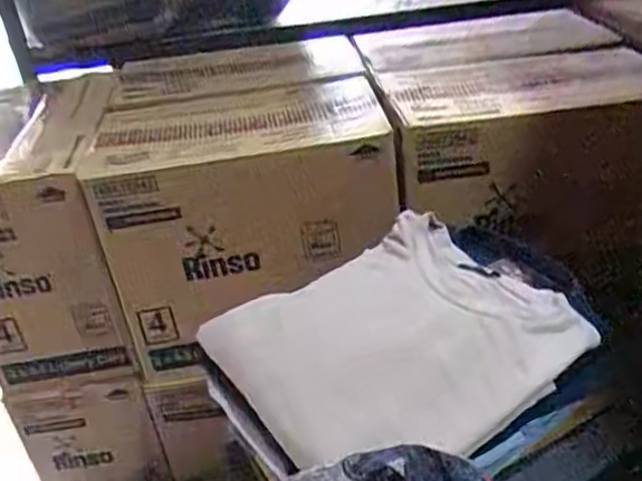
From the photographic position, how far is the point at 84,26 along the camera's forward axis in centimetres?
138.1

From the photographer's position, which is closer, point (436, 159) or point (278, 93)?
point (436, 159)

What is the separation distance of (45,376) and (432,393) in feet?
2.127

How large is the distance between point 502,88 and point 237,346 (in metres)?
0.533

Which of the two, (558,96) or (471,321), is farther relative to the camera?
(558,96)

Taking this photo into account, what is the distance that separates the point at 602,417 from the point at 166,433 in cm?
66.8

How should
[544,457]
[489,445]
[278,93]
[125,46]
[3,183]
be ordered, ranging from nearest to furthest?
[489,445]
[544,457]
[3,183]
[278,93]
[125,46]

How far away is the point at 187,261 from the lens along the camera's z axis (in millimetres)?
910

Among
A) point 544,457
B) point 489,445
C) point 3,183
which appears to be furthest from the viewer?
point 3,183

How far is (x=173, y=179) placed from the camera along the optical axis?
33.14 inches

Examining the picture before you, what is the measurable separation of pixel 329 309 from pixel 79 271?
395 mm

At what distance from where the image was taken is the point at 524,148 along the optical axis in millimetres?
884

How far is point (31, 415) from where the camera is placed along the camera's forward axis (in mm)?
1045

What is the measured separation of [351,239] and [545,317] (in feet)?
1.149

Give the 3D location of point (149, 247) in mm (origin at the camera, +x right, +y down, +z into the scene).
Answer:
(-223, 9, 889)

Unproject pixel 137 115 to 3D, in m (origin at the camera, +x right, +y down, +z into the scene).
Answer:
(-0.263, -0.180, 0.986)

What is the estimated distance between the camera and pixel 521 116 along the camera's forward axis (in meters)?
0.879

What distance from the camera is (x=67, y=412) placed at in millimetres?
1049

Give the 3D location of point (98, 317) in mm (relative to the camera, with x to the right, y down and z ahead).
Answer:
(-311, 108, 960)

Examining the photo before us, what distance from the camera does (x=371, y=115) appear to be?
2.976 ft

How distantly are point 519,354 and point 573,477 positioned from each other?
0.169 metres

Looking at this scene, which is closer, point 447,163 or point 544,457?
point 544,457

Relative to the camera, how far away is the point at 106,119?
100.7 cm
